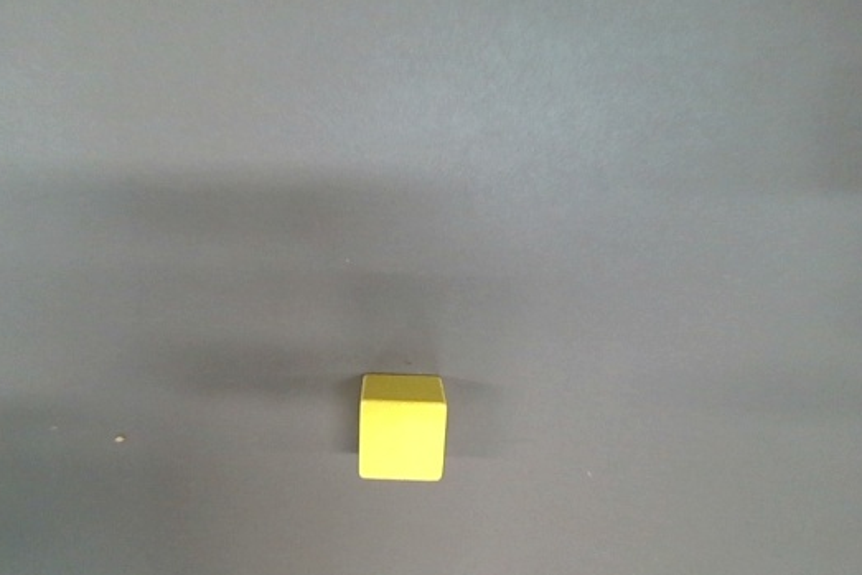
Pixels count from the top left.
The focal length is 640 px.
Give your best guess for how wide the yellow block is.
Close to 5.1 cm.

I'd like the distance from the camera to the yellow block.
Close to 36.5 cm.

